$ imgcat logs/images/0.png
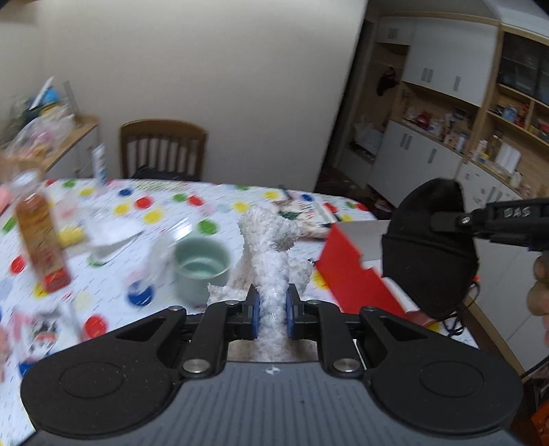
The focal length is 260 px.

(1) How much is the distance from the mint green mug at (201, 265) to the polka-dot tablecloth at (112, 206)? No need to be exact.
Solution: roughly 296 millimetres
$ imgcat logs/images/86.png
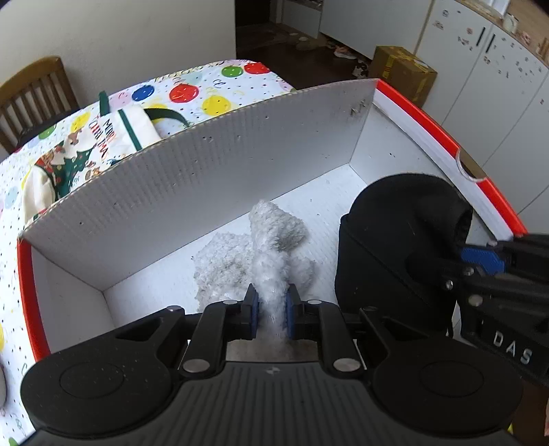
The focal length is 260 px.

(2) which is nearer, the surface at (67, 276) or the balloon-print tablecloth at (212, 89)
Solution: the surface at (67, 276)
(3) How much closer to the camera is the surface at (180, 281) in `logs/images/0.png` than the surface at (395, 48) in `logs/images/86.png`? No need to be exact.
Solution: 923 millimetres
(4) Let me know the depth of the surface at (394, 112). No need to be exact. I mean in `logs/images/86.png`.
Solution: roughly 173 millimetres
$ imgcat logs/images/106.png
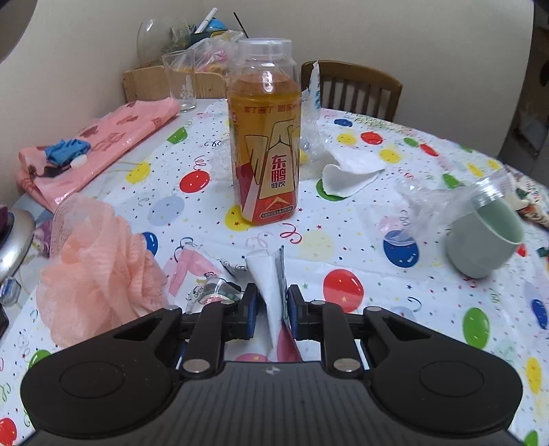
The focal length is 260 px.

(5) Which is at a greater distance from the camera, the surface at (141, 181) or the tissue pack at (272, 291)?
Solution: the surface at (141, 181)
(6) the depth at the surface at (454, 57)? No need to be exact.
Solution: roughly 740 millimetres
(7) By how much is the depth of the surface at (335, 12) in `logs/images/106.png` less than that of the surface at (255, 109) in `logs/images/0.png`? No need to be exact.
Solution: 441 millimetres
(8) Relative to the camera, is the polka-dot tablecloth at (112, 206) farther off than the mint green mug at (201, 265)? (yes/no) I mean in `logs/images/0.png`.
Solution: yes
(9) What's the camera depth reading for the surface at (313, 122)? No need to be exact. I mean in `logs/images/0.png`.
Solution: roughly 1356 millimetres
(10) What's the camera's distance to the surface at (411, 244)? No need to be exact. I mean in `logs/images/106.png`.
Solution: roughly 264 millimetres
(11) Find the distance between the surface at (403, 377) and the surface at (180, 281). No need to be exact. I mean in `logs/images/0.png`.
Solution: roughly 318 millimetres
